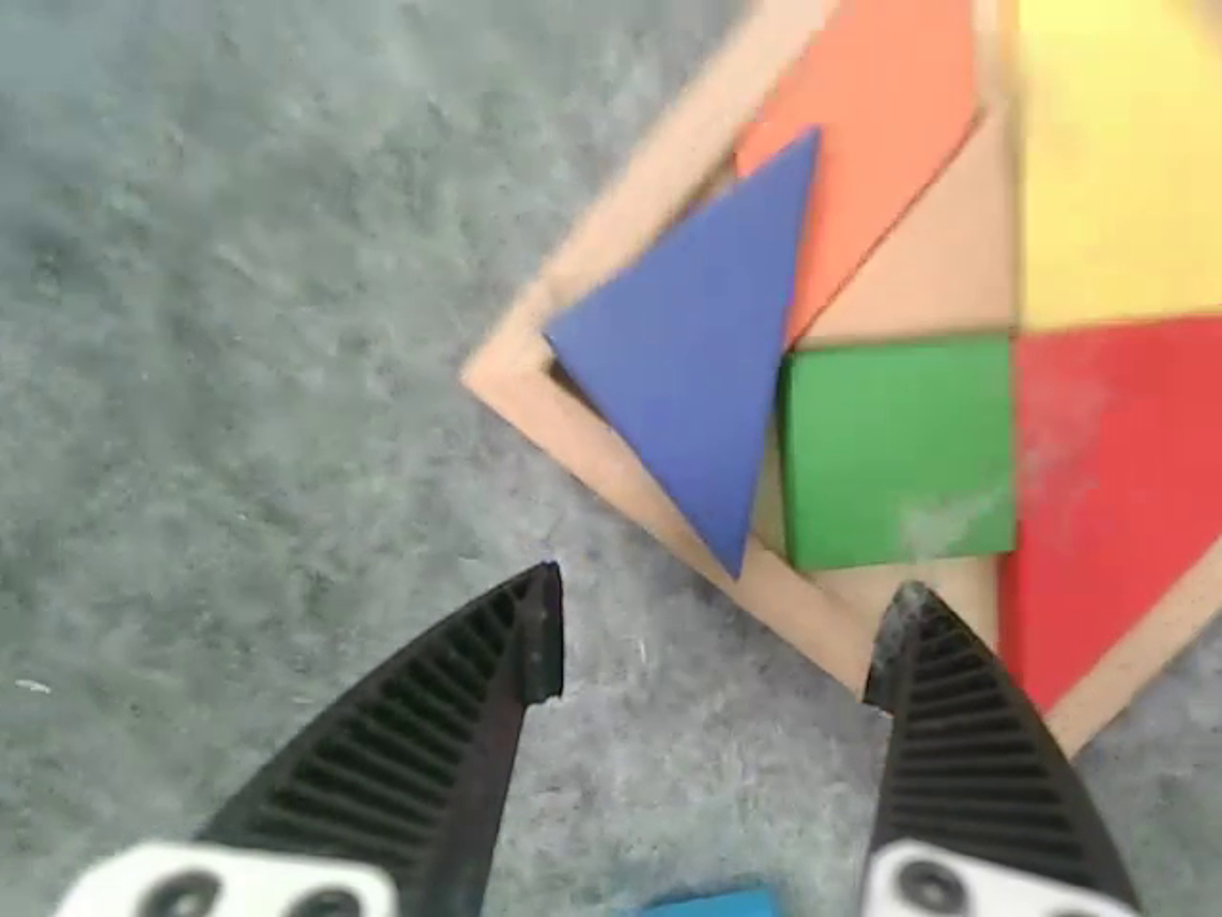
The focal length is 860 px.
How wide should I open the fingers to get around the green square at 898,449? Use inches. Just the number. 1.4
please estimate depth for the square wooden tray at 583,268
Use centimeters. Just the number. 13.2
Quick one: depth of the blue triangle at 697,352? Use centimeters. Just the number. 12.8
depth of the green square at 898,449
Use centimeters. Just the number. 13.5
